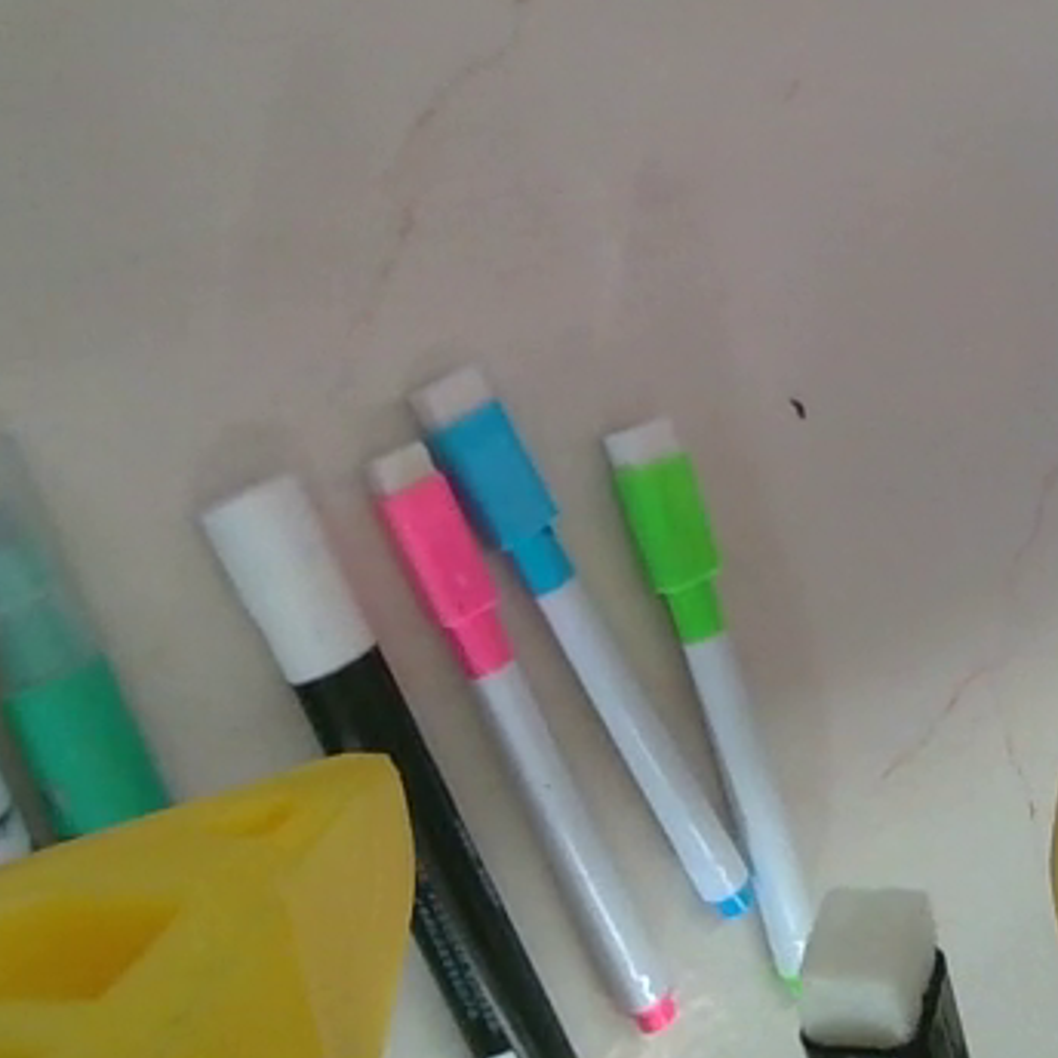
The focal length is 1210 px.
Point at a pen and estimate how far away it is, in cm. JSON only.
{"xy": [419, 512], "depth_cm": 20.0}
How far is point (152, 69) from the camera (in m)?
0.199
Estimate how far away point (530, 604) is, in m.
0.218
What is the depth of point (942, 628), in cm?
26.9
